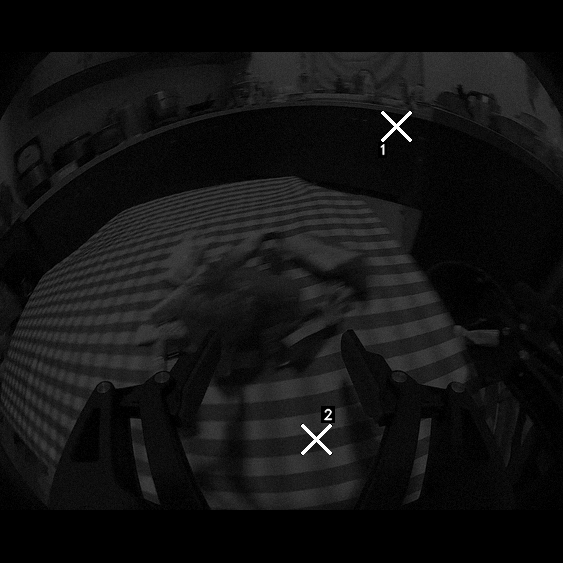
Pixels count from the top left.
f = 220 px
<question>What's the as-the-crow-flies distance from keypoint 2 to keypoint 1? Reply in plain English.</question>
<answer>1650 mm</answer>
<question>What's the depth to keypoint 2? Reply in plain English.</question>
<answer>It's about 113 mm away.</answer>
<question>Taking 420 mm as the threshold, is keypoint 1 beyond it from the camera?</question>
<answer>yes</answer>
